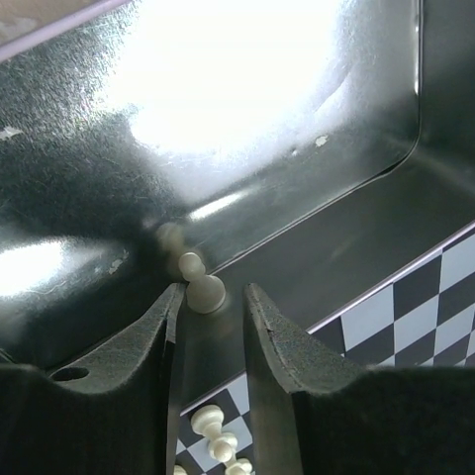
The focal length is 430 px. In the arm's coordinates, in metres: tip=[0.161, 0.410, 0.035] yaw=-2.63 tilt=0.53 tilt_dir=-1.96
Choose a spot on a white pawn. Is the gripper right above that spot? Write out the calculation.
White pawn: pixel (205, 289)
Going straight down, the gripper lands at: (194, 262)
Error right in the picture ≈ 0.001 m
Error up in the picture ≈ -0.008 m
Picture right, in the arm's axes = (cos(yaw), sin(yaw)) = (cos(-2.63), sin(-2.63)) = (-0.872, -0.490)
Picture up, in the arm's axes = (-sin(yaw), cos(yaw)) = (0.490, -0.872)
Move = error right × picture right + error up × picture up = 0.001 × (-0.872, -0.490) + (-0.008) × (0.490, -0.872) = (-0.005, 0.006) m
New position = tip + move = (0.161, 0.410) + (-0.005, 0.006) = (0.156, 0.416) m
Distance to move = √((-0.005)² + 0.006²) = 0.008 m
Lined up (within 0.02 m)? 0.008 < 0.02, so yes
